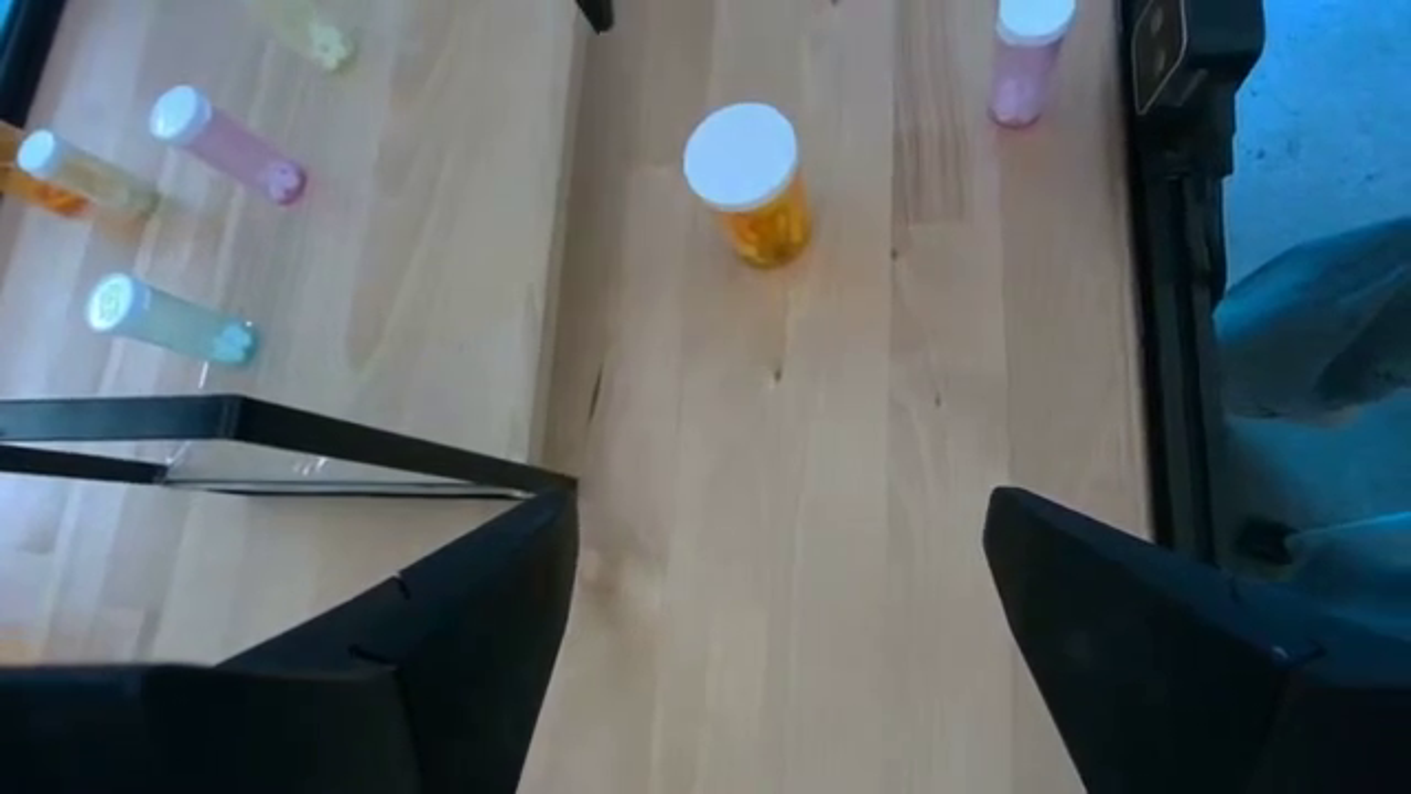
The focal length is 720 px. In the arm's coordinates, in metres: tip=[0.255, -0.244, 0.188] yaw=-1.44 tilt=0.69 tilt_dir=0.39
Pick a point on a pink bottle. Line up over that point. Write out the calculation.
Pink bottle: at (188, 122)
Spot straight below the gripper: (838, 597)
Gap right in the picture ≈ -0.264 m
Gap up in the picture ≈ 0.199 m
Picture right, in the arm's axes = (cos(yaw), sin(yaw)) = (cos(-1.44), sin(-1.44)) = (0.130, -0.991)
Picture up, in the arm's axes = (-sin(yaw), cos(yaw)) = (0.991, 0.130)
Move = gap right × picture right + gap up × picture up = -0.264 × (0.130, -0.991) + 0.199 × (0.991, 0.130) = (0.163, 0.287) m
Target = tip + move = (0.255, -0.244) + (0.163, 0.287) = (0.418, 0.043) m
Distance to move = √(0.163² + 0.287²) = 0.330 m
Lined up to begin with (within 0.02 m)? 0.330 ≥ 0.02, so no
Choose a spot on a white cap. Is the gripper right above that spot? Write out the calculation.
White cap: at (741, 146)
Spot straight below the gripper: (838, 597)
Gap right in the picture ≈ -0.024 m
Gap up in the picture ≈ 0.168 m
Picture right, in the arm's axes = (cos(yaw), sin(yaw)) = (cos(-1.44), sin(-1.44)) = (0.130, -0.991)
Picture up, in the arm's axes = (-sin(yaw), cos(yaw)) = (0.991, 0.130)
Move = gap right × picture right + gap up × picture up = -0.024 × (0.130, -0.991) + 0.168 × (0.991, 0.130) = (0.163, 0.046) m
Target = tip + move = (0.255, -0.244) + (0.163, 0.046) = (0.418, -0.198) m
Distance to move = √(0.163² + 0.046²) = 0.169 m
Lined up (within 0.02 m)? 0.169 ≥ 0.02, so no
